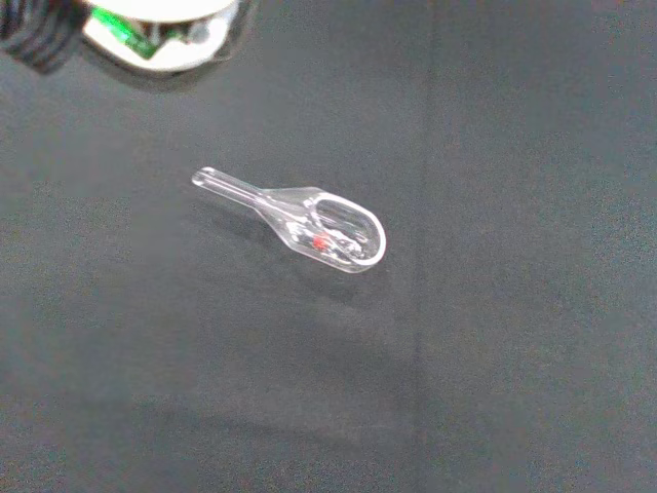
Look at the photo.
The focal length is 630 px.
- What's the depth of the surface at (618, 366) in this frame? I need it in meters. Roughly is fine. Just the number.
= 0.36
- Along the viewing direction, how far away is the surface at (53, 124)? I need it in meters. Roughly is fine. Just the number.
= 0.34
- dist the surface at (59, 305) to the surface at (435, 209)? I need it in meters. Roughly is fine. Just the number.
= 0.21
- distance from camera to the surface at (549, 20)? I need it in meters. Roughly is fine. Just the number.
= 0.50
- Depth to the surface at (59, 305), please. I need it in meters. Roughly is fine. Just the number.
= 0.29
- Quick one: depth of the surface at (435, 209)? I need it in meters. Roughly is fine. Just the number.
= 0.38
